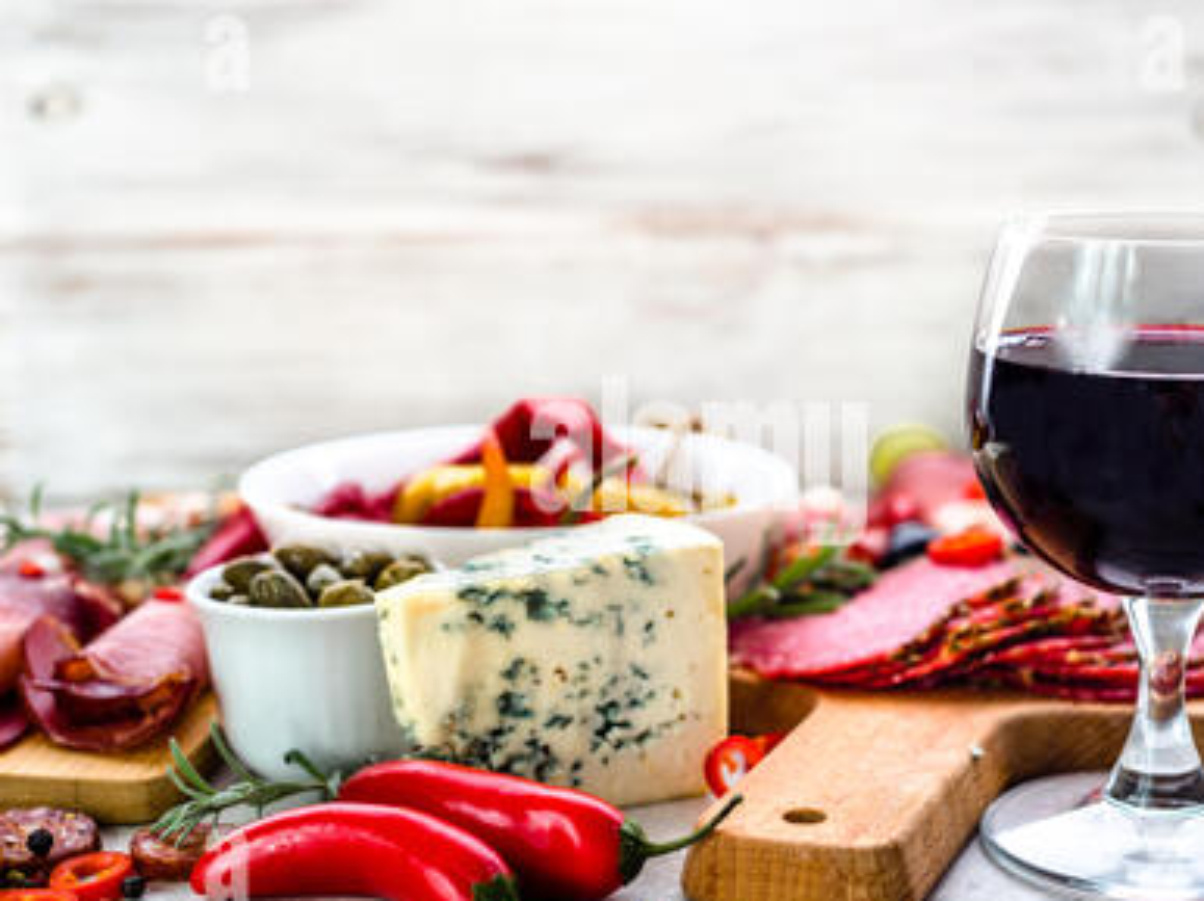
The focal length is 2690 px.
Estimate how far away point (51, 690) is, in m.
0.694
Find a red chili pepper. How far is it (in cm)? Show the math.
Pixel: (525, 824)
Edge pixels: (350, 777), (703, 837)
Apparent size = sqrt((703 - 350)^2 + (837 - 777)^2) = 358 px
True size ≈ 8.2 cm
Depth = focal length * true size / apparent size = 2690 * 8.2 / 358 = 61.6 cm
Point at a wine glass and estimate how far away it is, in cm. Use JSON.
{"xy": [1161, 487], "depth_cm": 58.1}
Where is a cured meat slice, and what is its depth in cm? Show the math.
Pixel: (865, 621)
Edge pixels: (737, 662), (1024, 565)
Apparent size = sqrt((1024 - 737)^2 + (662 - 565)^2) = 303 px
True size ≈ 8.5 cm
Depth = focal length * true size / apparent size = 2690 * 8.5 / 303 = 75.5 cm
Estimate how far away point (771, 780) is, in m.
0.644
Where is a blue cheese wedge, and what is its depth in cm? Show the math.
Pixel: (569, 659)
Edge pixels: (385, 665), (725, 656)
Apparent size = sqrt((725 - 385)^2 + (665 - 656)^2) = 340 px
True size ≈ 8.3 cm
Depth = focal length * true size / apparent size = 2690 * 8.3 / 340 = 65.7 cm
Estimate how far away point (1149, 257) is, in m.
0.589
